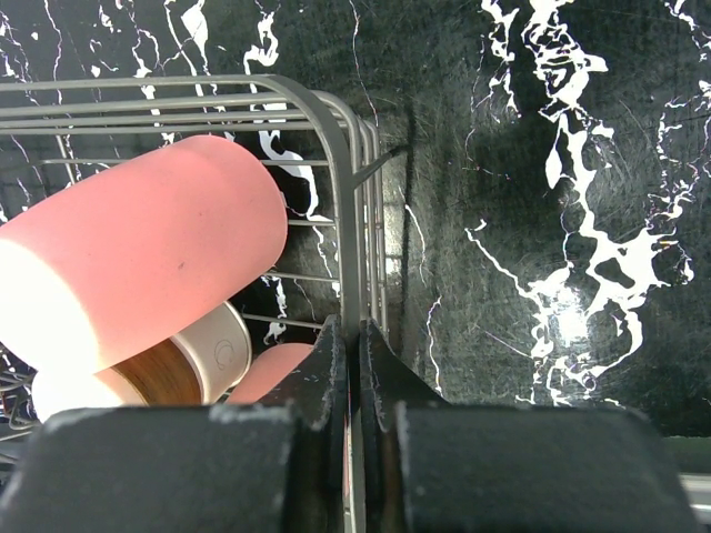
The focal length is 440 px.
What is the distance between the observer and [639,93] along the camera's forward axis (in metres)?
0.168

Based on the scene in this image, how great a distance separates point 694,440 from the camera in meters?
0.207

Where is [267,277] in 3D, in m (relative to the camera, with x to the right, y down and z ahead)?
(-0.056, 0.003, 0.262)

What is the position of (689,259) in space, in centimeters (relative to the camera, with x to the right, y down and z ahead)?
(13.9, -0.5, 18.1)

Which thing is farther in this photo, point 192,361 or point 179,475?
point 192,361

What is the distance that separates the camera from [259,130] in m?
0.227

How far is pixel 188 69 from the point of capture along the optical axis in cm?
23.4

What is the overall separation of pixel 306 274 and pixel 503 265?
109mm

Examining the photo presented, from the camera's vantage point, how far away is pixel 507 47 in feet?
0.585

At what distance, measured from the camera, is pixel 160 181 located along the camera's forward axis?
161 millimetres

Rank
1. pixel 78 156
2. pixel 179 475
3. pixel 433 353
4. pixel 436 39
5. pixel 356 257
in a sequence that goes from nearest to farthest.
pixel 179 475 → pixel 356 257 → pixel 436 39 → pixel 433 353 → pixel 78 156

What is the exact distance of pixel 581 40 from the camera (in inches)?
6.64

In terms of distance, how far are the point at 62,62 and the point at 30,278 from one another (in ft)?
0.680

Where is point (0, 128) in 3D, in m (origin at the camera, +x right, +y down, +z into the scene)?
(-0.247, -0.099, 0.296)

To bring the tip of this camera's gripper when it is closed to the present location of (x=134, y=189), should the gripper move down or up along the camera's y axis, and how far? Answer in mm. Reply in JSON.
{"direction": "up", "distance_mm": 48}

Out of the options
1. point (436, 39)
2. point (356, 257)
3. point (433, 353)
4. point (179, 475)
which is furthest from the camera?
point (433, 353)

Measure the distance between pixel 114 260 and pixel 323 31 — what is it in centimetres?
14.1

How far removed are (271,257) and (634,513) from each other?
0.644 ft

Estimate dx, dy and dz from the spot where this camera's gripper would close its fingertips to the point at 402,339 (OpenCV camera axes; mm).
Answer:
(26, 19, 95)

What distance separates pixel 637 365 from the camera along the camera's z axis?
0.668ft

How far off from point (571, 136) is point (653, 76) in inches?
1.34

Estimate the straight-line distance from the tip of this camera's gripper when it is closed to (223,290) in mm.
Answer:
70

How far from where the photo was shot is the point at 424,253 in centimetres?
22.2

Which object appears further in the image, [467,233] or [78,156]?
[78,156]

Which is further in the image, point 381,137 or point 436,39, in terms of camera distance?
point 381,137

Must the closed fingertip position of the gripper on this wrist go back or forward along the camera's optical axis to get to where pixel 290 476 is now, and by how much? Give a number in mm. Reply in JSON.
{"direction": "back", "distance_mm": 110}

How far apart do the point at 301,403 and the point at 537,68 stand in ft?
0.551
